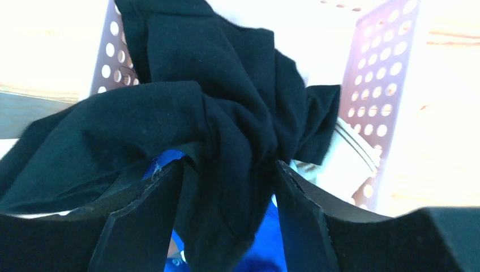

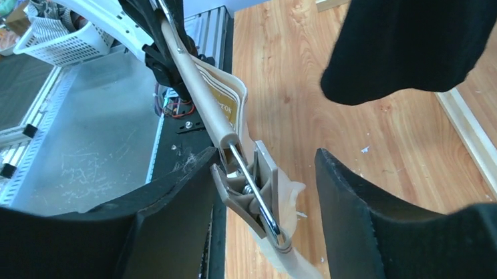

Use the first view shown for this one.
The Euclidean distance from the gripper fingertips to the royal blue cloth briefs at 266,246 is 7.0 centimeters.
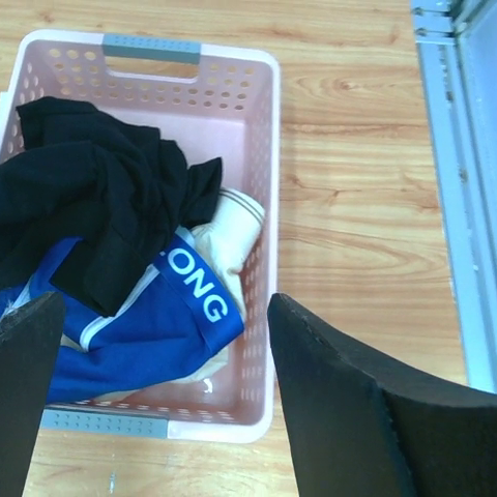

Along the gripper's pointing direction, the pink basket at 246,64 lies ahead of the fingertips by 26.5 centimeters.
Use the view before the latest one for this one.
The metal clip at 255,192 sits 2.4 centimeters from the gripper's fingertips.
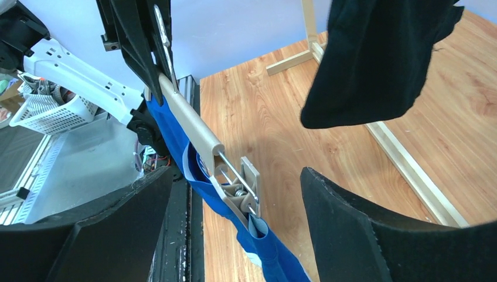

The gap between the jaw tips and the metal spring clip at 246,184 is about 1.0 centimeters.
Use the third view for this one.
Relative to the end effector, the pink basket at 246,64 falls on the right.
